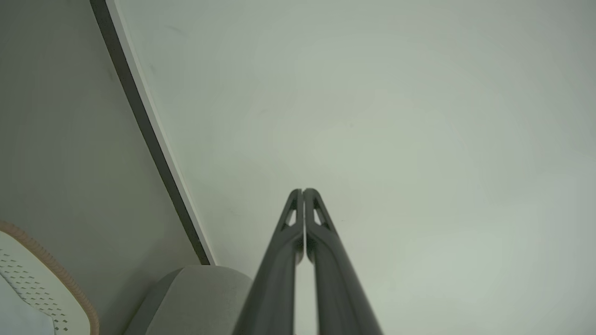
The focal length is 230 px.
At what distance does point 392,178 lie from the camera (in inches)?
28.23

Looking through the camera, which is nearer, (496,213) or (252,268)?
(496,213)

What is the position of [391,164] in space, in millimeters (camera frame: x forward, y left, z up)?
(693, -285, 40)

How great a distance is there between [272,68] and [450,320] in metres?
1.440

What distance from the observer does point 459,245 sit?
0.856 meters

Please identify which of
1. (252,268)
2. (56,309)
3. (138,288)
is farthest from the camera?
(252,268)

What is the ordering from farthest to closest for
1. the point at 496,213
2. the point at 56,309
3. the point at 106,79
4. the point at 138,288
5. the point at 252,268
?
the point at 252,268 > the point at 496,213 > the point at 138,288 > the point at 106,79 > the point at 56,309

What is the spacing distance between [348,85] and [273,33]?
0.222 meters

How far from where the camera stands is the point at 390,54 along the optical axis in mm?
540

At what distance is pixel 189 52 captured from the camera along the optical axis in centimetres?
55.8

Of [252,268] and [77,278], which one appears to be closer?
[77,278]

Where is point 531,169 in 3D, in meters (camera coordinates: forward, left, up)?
(0.677, -0.729, 0.026)

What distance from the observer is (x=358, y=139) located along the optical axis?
0.656 m

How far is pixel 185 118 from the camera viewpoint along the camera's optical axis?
0.647 metres

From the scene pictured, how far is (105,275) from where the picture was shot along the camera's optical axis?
21.07 inches

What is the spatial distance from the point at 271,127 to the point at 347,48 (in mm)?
280

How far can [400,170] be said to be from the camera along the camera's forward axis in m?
0.702

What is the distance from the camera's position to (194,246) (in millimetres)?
918

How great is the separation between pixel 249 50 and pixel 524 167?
0.879 meters

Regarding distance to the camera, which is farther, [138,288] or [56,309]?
[138,288]

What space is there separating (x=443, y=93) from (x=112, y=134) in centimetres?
86.0

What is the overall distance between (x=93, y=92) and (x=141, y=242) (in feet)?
1.372

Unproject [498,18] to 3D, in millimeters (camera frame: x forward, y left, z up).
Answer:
(485, -455, 362)
